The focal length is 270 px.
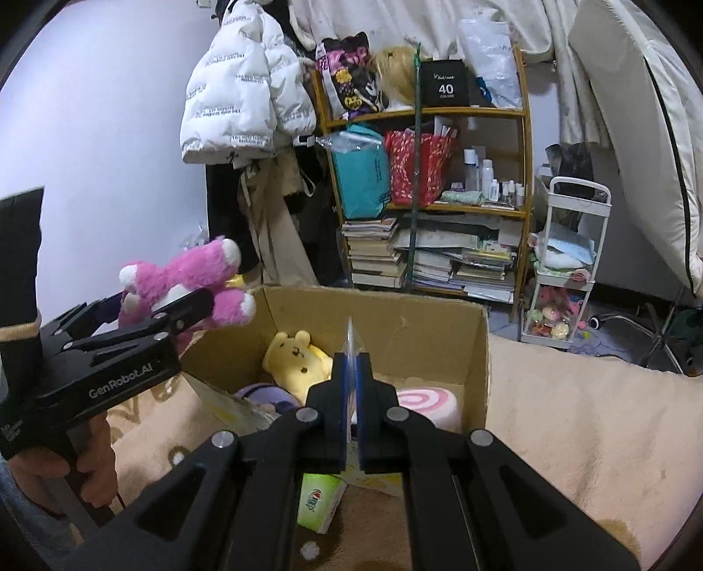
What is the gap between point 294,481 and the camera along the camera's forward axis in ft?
0.163

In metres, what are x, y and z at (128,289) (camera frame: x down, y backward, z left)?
(-0.001, -0.141, 0.153)

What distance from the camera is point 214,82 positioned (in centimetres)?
53.8

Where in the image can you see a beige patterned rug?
(571, 431)

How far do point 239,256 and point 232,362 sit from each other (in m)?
0.153

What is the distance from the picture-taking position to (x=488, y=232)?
870 mm

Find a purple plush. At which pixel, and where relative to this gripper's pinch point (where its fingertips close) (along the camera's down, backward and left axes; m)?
(264,395), offset (0.054, -0.085, 0.076)

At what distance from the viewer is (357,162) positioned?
0.802 meters

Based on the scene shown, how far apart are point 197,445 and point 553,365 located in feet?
1.466

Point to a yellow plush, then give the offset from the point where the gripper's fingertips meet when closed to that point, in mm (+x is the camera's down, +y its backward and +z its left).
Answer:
(299, 360), offset (38, -150, 56)

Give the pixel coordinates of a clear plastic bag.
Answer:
[350, 338]

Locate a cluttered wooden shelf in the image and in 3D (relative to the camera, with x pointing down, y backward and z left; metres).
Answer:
(431, 176), at (-0.369, -0.789, -0.259)

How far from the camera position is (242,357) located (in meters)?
0.282

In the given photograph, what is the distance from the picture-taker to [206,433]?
0.254 metres

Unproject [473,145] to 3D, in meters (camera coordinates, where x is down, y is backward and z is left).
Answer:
(-0.572, -0.869, -0.482)

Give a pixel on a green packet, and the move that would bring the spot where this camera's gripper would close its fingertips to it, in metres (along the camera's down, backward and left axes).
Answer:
(319, 505), offset (0.131, -0.032, 0.026)

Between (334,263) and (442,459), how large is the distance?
113.6 centimetres

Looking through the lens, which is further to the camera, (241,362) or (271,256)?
(271,256)

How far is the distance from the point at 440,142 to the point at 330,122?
386 millimetres

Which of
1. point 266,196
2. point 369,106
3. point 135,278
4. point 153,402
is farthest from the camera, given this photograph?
point 266,196

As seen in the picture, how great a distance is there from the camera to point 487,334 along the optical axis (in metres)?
0.186

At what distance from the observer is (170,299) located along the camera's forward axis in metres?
0.147

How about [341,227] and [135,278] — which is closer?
[135,278]
